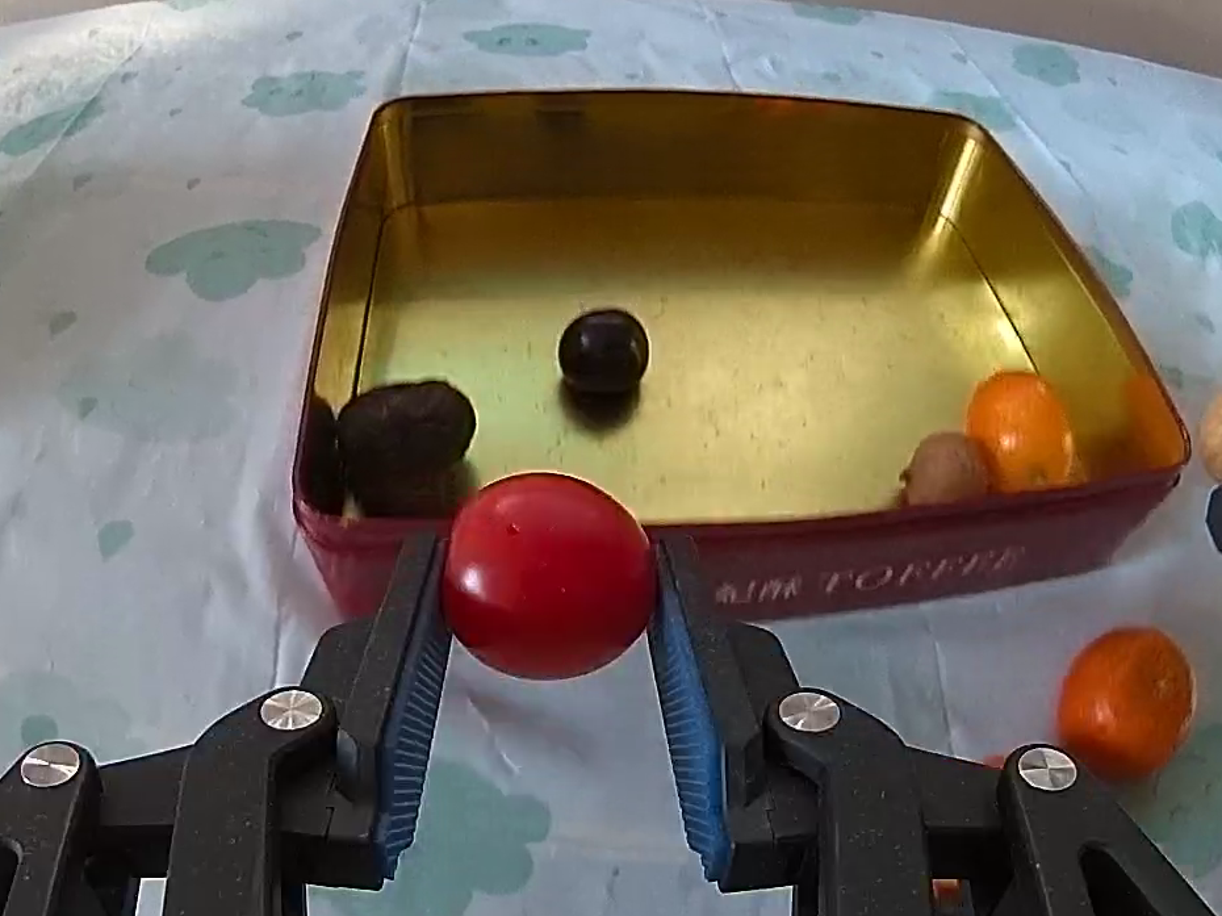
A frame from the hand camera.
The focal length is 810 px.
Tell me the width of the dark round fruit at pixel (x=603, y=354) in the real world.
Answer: Best guess: 0.026 m.
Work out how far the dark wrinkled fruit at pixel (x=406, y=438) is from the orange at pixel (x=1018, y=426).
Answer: Just about 0.171 m.
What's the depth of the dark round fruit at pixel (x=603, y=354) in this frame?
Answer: Estimated at 0.235 m.
